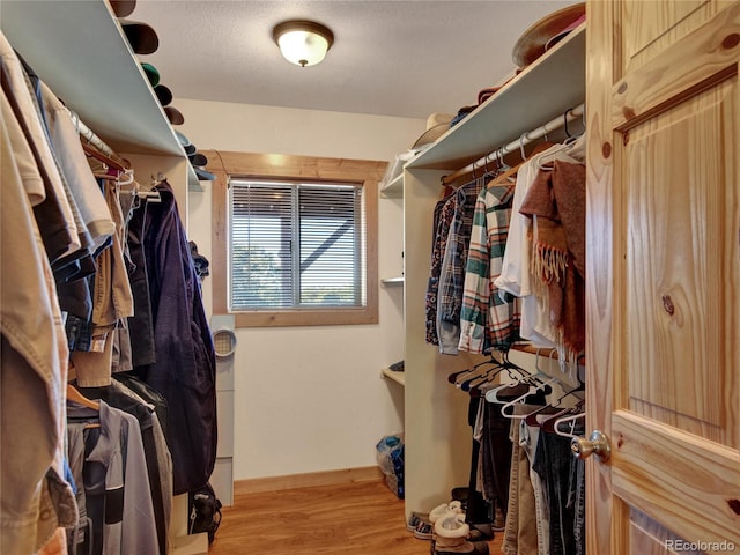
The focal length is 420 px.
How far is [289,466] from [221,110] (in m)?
2.28

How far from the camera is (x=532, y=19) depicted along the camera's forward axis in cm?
186

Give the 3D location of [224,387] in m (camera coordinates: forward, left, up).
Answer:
(2.50, 0.86, -0.66)

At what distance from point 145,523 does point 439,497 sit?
4.89 ft

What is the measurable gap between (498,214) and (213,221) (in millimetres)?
1812

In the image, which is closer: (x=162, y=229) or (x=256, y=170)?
(x=162, y=229)

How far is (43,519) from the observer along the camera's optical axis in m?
0.60

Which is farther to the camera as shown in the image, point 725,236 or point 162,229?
point 162,229

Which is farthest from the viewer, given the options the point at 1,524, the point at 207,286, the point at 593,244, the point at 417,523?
the point at 207,286

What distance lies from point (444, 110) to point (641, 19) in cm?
208

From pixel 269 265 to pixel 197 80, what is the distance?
115cm

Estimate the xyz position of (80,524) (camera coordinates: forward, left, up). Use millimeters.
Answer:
(1149, 792, -675)

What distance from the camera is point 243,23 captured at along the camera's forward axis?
1874 millimetres

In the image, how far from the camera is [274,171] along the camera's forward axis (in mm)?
2701

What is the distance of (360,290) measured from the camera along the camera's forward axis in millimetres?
2900

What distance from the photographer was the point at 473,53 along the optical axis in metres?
2.13

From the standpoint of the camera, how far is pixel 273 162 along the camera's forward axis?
270 cm

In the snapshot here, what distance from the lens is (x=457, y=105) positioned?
2713mm

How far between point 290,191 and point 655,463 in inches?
97.7

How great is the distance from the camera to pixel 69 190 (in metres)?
0.76

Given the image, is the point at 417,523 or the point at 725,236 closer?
the point at 725,236

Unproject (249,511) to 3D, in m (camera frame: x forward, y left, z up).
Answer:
(2.36, 0.68, -1.31)

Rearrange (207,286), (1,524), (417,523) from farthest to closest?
1. (207,286)
2. (417,523)
3. (1,524)
